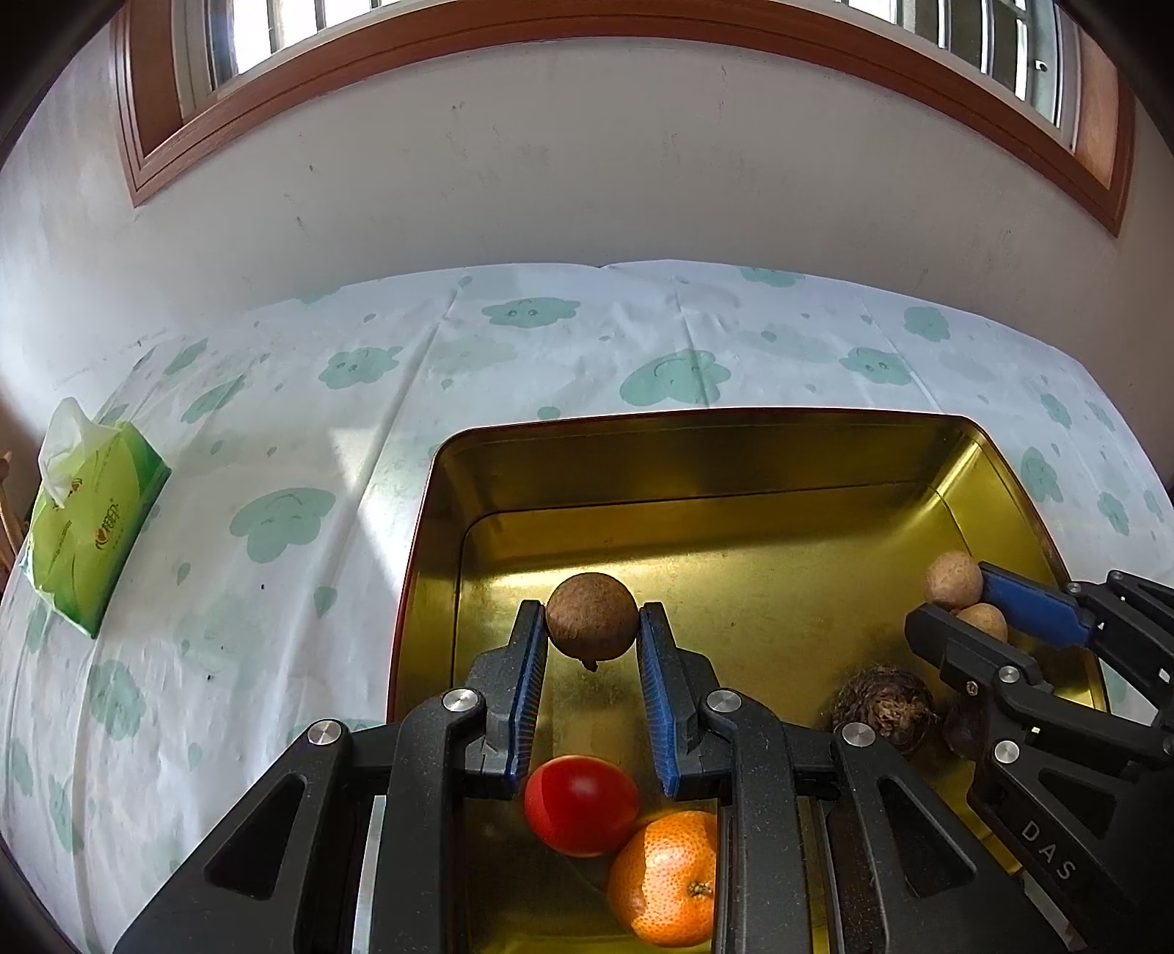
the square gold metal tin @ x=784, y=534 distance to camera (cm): 18
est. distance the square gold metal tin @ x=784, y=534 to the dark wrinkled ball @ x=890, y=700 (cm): 9
